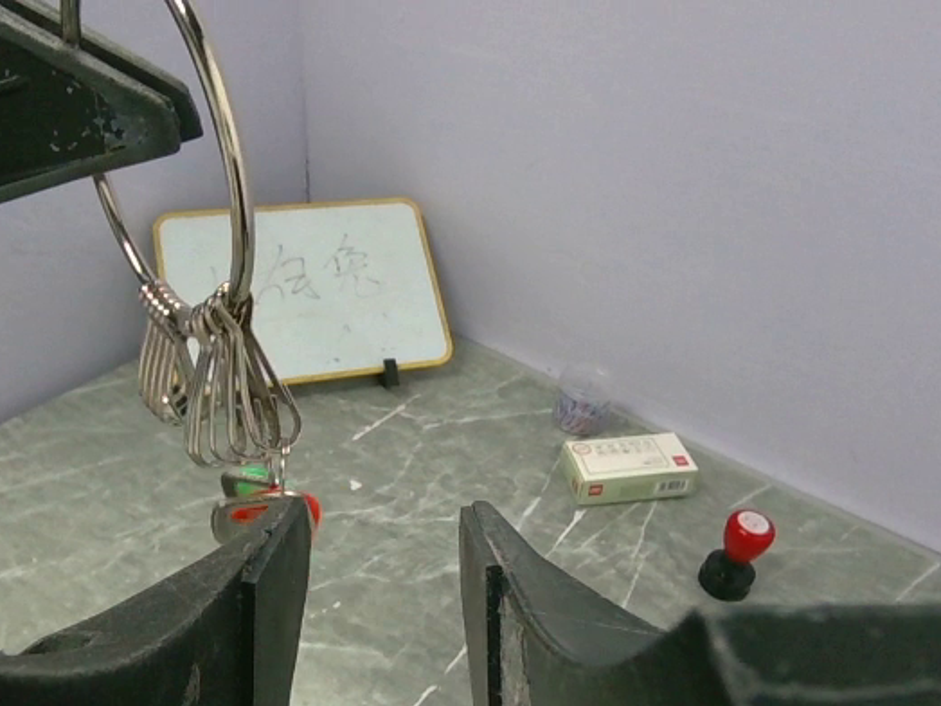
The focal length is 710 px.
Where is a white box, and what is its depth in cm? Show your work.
Location: (636, 467)
Opposite edges: (566, 473), (695, 463)
Size in the image = √((695 - 566)² + (473 - 463)²) = 129 px
True size ≈ 11.8 cm
Distance from the camera = focal length · true size / size in the image = 710 · 11.8 / 129 = 64.9 cm
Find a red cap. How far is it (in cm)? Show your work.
Location: (751, 532)
Opposite edges: (749, 510), (749, 562)
Size in the image = 562 - 510 = 52 px
True size ≈ 4.0 cm
Distance from the camera = focal length · true size / size in the image = 710 · 4.0 / 52 = 54.6 cm
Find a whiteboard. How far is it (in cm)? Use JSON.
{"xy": [348, 298], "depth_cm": 77.9}
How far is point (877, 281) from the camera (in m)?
0.58
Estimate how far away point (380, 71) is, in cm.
77.9
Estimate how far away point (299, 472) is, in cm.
66.9
